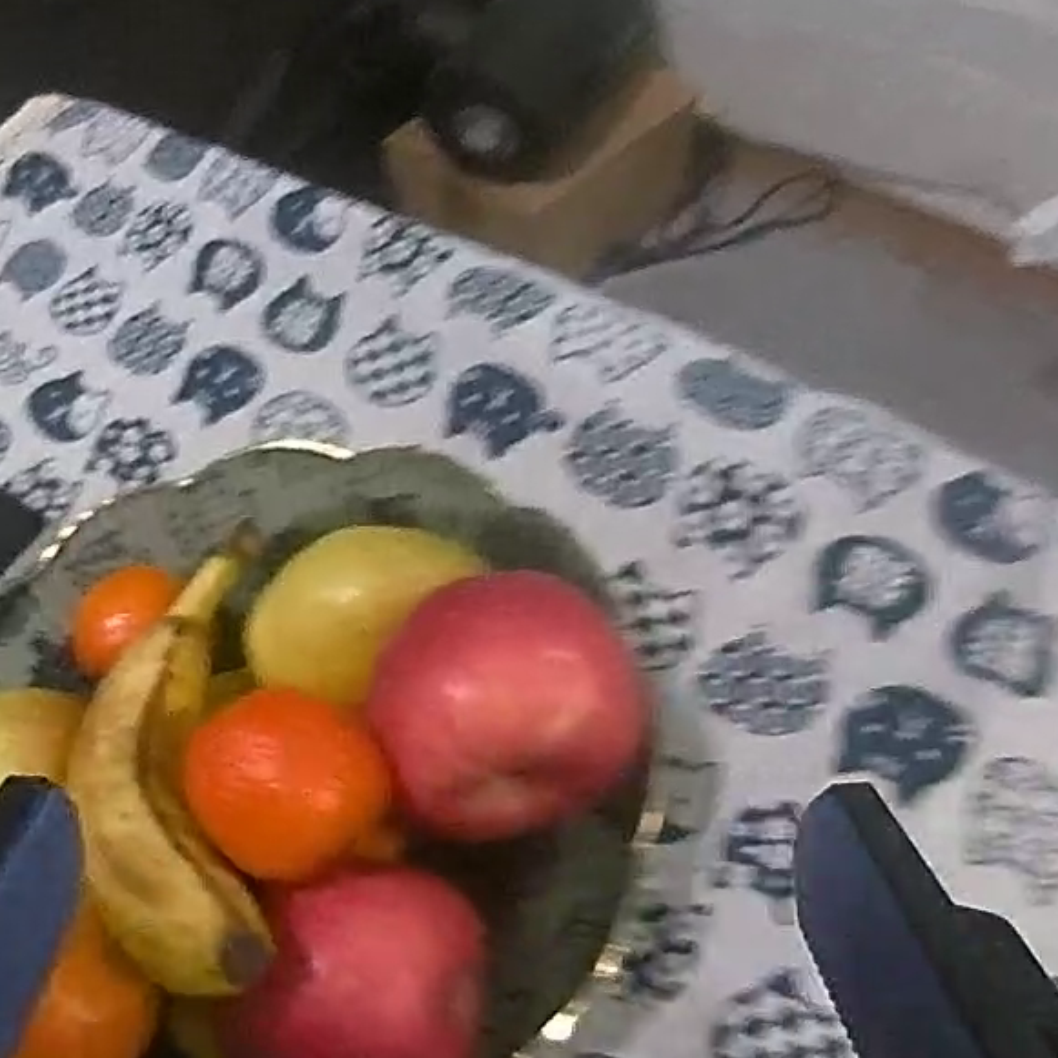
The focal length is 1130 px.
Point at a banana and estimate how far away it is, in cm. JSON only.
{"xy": [179, 913], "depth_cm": 23.3}
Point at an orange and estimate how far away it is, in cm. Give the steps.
Position in the image: (281, 774)
Opposite edges: (204, 831), (366, 730)
Span in the image = √((366 - 204)² + (831 - 730)²) = 191 px
Actual span ≈ 4.5 cm
Distance from the camera = focal length × actual span / span in the image = 1130 × 4.5 / 191 = 26.6 cm
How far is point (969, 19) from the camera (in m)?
0.712
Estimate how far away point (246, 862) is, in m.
0.251
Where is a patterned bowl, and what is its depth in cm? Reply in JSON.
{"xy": [554, 896], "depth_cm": 28.1}
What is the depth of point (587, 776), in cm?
27.4
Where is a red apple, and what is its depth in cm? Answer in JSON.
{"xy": [503, 700], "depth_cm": 26.4}
